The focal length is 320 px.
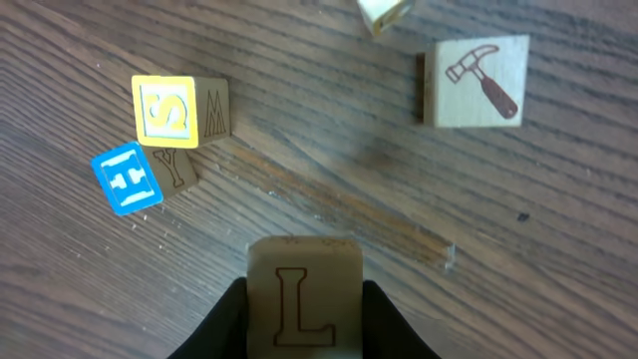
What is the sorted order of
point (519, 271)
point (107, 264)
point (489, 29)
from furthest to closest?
point (107, 264)
point (519, 271)
point (489, 29)

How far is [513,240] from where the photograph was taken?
0.498ft

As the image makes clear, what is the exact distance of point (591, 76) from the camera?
0.13 metres

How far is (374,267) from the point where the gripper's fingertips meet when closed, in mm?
82

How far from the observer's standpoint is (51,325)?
0.23 m

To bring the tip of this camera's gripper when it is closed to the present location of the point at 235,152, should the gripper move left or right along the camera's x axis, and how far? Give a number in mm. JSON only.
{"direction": "left", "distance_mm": 42}

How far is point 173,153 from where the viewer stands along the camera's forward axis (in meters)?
0.17

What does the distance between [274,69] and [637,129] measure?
6.16 inches

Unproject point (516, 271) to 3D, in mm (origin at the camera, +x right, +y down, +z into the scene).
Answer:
(97, 45, 155)

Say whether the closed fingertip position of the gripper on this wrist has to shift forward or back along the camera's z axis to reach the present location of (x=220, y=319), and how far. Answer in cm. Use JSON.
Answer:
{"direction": "back", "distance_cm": 2.5}

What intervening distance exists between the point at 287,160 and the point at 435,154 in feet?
0.23

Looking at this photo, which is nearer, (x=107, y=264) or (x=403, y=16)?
(x=403, y=16)

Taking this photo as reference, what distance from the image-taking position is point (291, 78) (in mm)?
155

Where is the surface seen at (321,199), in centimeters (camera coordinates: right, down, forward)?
(0.3, 1.1, 16.6)

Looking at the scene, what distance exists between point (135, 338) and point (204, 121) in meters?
0.17

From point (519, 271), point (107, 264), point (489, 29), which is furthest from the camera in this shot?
point (107, 264)

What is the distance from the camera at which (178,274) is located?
19.7 cm

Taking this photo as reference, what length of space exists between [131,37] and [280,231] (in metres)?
0.13

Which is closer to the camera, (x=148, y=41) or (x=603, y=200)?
(x=603, y=200)

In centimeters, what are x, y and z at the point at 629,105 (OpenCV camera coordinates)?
(12.7, -2.9, 13.0)

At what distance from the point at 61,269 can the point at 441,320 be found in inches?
9.56

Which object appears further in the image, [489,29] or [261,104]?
[261,104]

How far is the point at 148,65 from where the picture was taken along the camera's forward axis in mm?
168

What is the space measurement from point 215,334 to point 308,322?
0.089 feet

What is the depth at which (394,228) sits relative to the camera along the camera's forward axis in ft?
0.53

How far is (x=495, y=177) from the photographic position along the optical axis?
147 mm

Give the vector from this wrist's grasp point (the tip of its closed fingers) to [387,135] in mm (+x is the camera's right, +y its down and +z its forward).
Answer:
(34, -55, 57)
